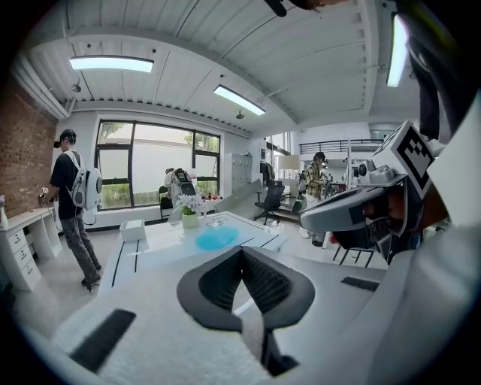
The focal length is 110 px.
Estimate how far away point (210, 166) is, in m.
3.708
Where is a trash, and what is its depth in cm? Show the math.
Position in the image: (217, 239)
Endpoints: (194, 240), (238, 234)
Span in pixels = √((238 - 194)² + (240 - 234)²) = 44 px
True span ≈ 20.0 cm
Depth = focal length × true span / span in pixels = 110 × 20.0 / 44 = 50.0 cm
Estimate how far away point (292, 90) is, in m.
1.709
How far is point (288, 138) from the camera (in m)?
5.963
